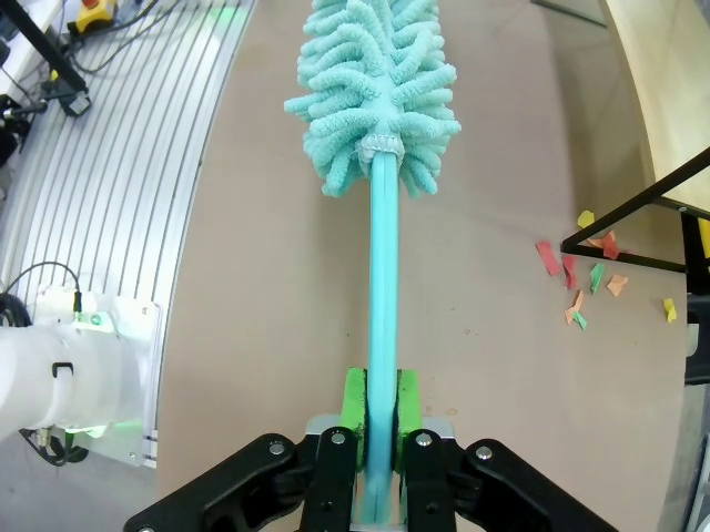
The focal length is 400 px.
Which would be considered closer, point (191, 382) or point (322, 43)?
point (322, 43)

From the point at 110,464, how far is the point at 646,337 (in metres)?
0.80

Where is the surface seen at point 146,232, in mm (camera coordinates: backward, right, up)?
(-535, -306, 64)

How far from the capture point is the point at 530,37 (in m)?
0.44

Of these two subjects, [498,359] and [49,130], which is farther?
[49,130]

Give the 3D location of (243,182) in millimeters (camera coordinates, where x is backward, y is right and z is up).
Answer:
(-400, -116, 98)

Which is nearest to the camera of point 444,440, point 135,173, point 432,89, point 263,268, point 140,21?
point 444,440

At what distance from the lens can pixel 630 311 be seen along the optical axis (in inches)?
14.70

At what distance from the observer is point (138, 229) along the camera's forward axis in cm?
53.5

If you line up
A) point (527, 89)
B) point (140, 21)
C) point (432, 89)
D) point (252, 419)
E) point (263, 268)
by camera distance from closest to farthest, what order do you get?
point (432, 89) → point (252, 419) → point (263, 268) → point (527, 89) → point (140, 21)

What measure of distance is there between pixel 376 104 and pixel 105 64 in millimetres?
766

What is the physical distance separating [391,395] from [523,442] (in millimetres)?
301

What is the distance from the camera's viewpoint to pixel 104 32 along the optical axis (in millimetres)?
608

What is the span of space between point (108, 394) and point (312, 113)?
1.464ft

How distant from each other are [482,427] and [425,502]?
30.5 cm

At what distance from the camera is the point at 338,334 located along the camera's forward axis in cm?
37.0

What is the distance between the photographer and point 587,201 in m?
0.40

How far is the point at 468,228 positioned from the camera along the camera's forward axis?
0.39m

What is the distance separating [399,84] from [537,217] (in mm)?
310

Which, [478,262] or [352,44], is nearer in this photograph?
[352,44]

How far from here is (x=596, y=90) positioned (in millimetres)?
429

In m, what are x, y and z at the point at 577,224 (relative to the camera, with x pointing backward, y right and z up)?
(-0.392, 0.246, 0.057)

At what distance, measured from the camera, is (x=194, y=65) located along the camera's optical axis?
0.59 m
